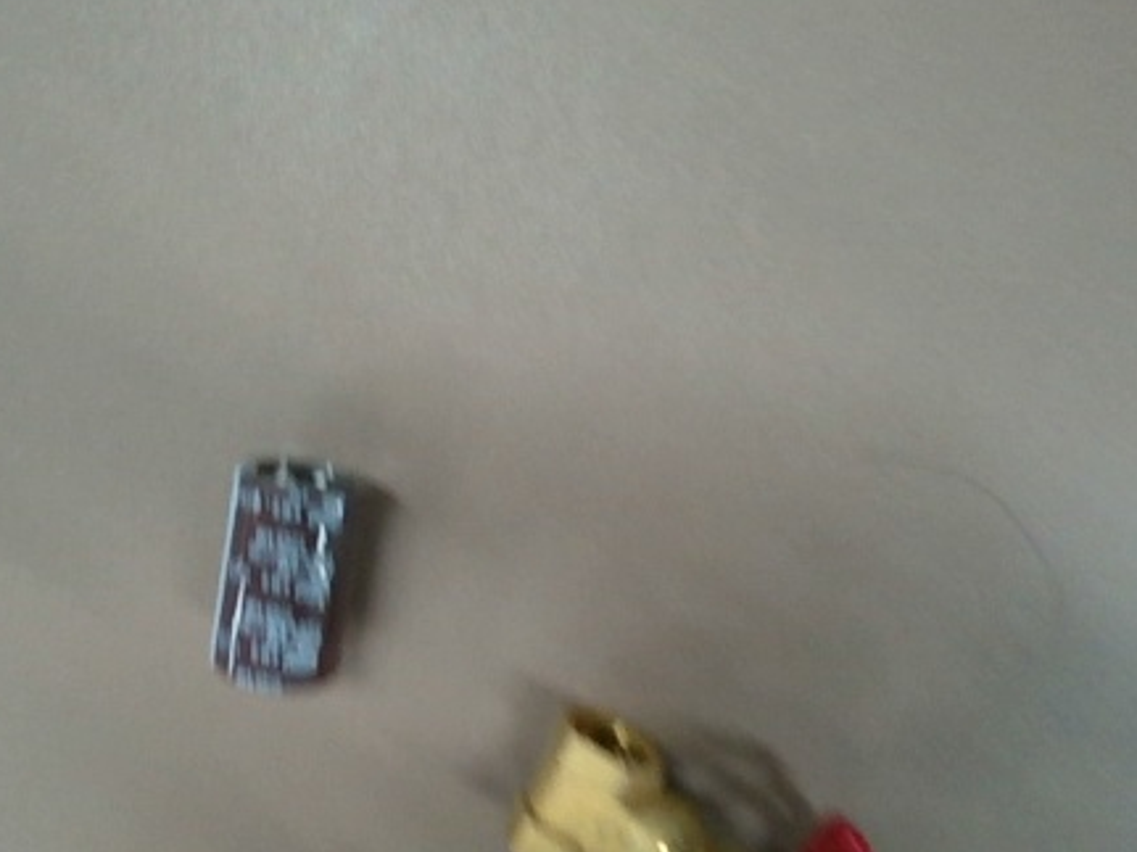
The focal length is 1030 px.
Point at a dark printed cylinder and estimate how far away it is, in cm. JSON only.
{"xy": [280, 576], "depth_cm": 22.1}
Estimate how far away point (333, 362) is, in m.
0.232
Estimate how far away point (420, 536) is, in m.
0.239
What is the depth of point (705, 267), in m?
0.215
